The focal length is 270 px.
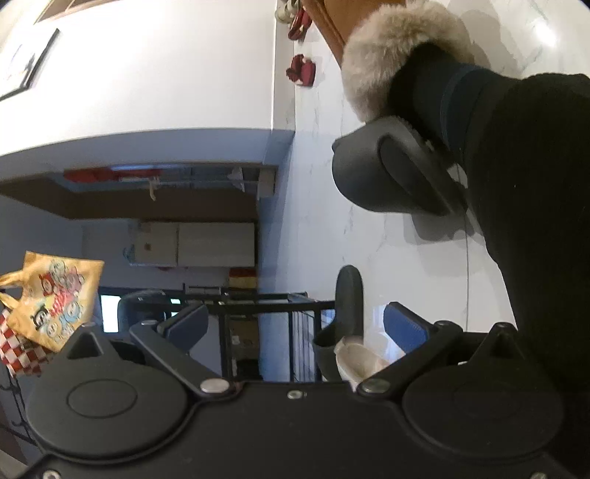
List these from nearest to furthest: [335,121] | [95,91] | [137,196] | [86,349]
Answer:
[86,349]
[335,121]
[95,91]
[137,196]

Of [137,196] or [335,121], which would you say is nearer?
[335,121]

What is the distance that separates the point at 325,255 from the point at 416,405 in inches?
23.63

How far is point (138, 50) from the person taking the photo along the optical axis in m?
0.886

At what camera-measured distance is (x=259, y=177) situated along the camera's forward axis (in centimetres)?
148.7

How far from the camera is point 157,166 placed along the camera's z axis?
1290 millimetres

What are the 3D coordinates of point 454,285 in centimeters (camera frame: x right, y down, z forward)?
(15.6, 4.5, 22.9)

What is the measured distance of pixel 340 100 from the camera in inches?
20.75

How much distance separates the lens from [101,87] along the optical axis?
85.6 centimetres

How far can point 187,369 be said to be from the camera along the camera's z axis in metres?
0.061

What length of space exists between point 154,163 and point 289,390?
1.449 m

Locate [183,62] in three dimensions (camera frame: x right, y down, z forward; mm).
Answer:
(-477, -762, 927)

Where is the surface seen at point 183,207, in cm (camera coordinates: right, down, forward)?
(-108.3, -30.5, 251.5)

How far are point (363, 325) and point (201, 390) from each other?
414mm

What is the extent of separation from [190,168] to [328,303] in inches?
46.86

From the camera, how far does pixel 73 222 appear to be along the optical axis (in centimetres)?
220.7

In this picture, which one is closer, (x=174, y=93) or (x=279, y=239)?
(x=174, y=93)

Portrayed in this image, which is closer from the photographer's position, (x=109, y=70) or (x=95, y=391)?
(x=95, y=391)

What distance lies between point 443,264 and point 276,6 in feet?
4.681

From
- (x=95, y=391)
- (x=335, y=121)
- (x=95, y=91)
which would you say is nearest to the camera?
(x=95, y=391)

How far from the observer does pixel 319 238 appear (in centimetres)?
69.1

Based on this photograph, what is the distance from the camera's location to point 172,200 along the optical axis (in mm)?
2485

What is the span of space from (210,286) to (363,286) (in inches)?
110.79
